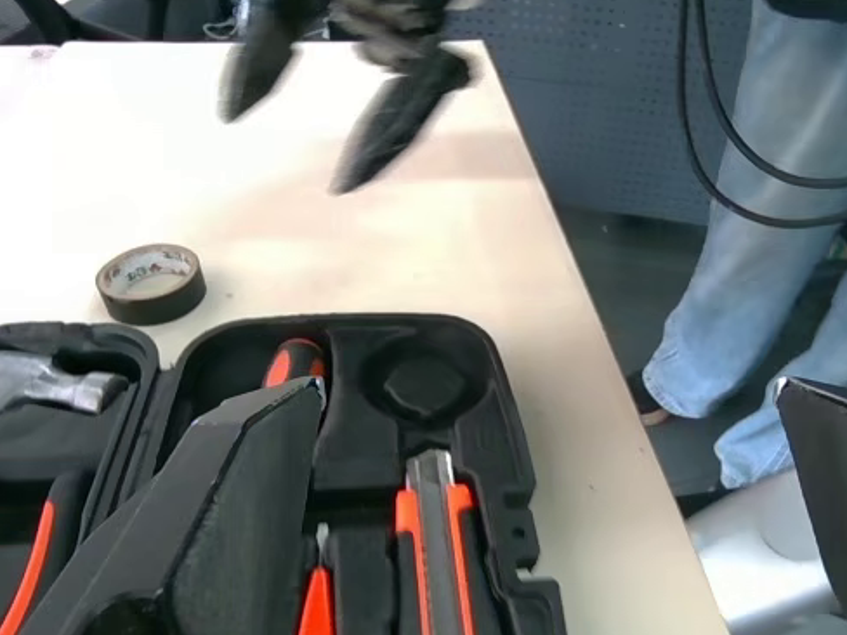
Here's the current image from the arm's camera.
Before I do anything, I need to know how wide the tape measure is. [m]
0.050

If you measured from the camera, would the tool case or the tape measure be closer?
tool case

